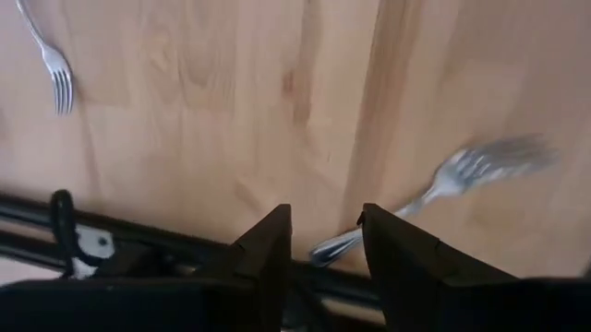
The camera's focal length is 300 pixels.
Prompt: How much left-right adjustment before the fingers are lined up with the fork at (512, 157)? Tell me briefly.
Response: 5.4 inches right, approximately.

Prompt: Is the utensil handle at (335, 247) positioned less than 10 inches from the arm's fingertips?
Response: Yes.

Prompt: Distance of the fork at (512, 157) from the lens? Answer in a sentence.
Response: It's about 8.0 inches away.

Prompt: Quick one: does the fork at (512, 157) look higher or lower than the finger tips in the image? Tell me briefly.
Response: In the image, the fork at (512, 157) appears higher than the finger tips.

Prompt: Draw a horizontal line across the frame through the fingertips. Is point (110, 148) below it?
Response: No.

